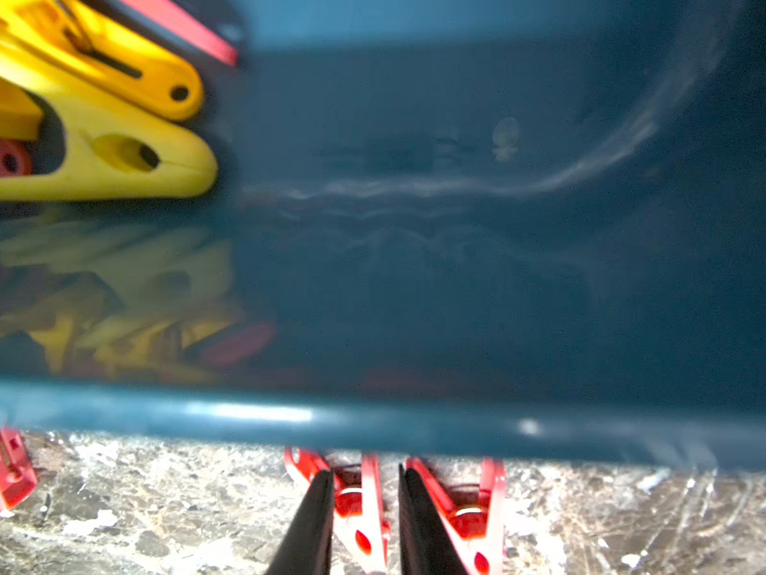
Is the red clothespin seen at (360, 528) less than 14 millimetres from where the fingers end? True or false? False
